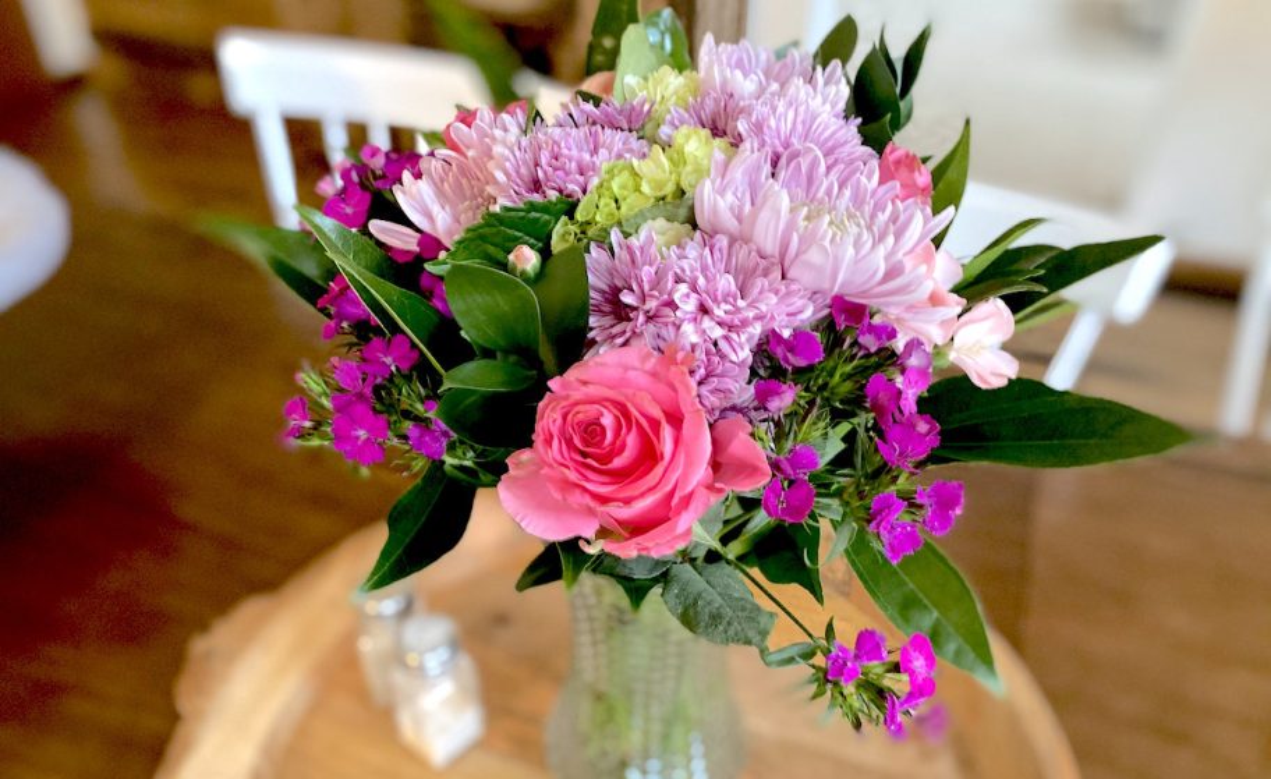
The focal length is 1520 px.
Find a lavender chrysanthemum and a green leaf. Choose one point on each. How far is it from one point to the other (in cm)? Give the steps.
Lavender chrysanthemum: pixel (822, 226), depth ≈ 50.5 cm
Green leaf: pixel (1038, 427), depth ≈ 56.2 cm
Difference in the image plane ≈ 11.0 cm
Depth difference = 56.2 - 50.5 = 5.7 cm
Straight-line distance = √(difference in the image plane² + depth difference²) = √(11.0² + 5.7²) = 12.4 cm
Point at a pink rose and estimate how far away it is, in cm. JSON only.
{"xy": [627, 457], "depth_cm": 49.3}
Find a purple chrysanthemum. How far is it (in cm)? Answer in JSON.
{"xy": [693, 307], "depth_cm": 50.3}
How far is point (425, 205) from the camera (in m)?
0.55
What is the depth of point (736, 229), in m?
0.52
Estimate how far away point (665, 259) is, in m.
0.51
